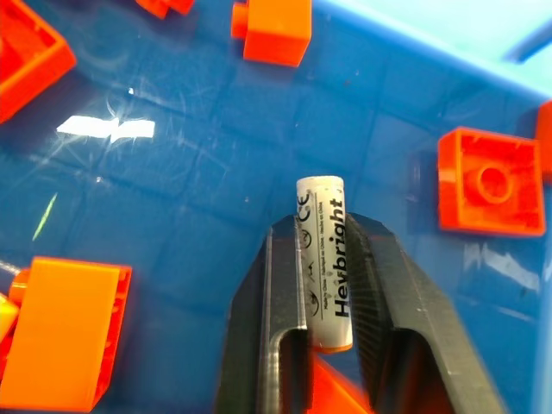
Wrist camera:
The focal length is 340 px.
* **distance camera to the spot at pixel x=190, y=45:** 13 centimetres.
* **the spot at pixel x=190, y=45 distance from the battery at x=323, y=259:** 10 centimetres.
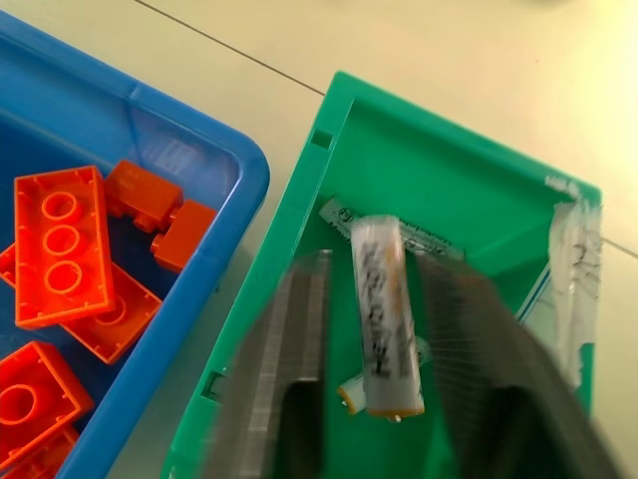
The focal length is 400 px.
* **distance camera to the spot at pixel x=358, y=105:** 15 centimetres.
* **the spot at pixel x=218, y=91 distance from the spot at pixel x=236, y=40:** 5 centimetres.
